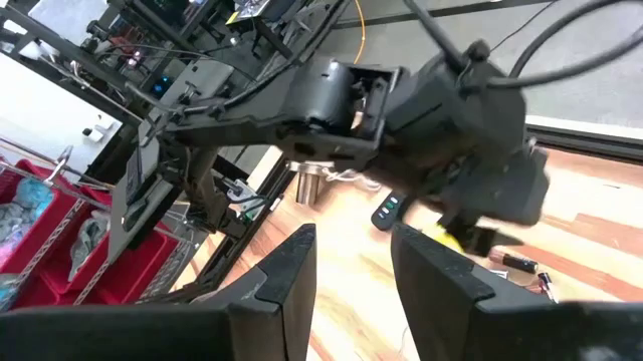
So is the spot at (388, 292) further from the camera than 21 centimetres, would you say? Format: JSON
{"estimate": true}
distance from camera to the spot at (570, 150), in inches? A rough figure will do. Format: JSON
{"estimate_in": 16}
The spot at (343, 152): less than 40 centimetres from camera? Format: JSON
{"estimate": true}
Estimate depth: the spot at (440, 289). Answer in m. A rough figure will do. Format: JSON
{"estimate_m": 0.07}
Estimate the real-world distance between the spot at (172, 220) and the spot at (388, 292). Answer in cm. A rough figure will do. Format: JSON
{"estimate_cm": 247}
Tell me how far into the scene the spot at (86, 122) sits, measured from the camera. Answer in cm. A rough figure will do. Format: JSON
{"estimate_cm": 245}
